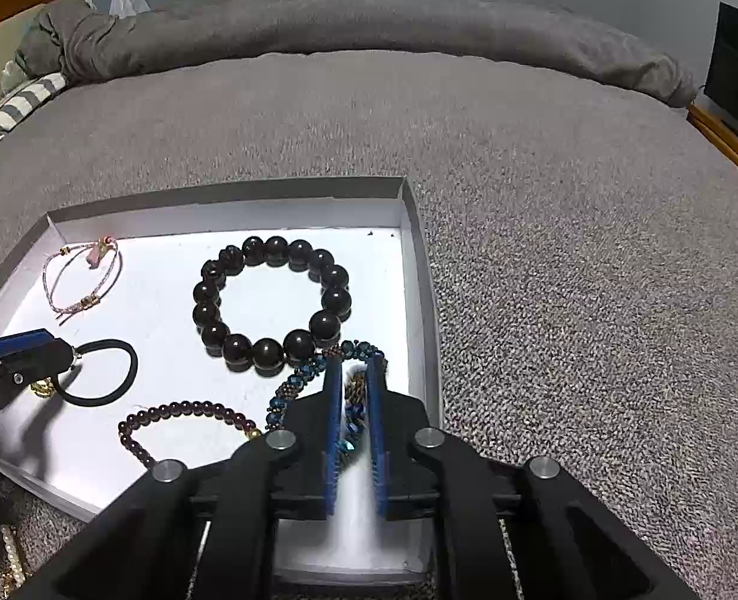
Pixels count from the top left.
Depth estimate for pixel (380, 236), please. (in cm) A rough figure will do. Approximately 22cm.
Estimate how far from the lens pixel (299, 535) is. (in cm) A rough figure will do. Approximately 11cm.
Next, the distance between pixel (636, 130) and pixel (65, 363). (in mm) Approximately 642mm.
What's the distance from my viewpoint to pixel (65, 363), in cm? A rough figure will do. Approximately 14cm.
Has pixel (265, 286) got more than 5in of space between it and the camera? Yep.
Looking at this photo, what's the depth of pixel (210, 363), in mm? Approximately 161mm.
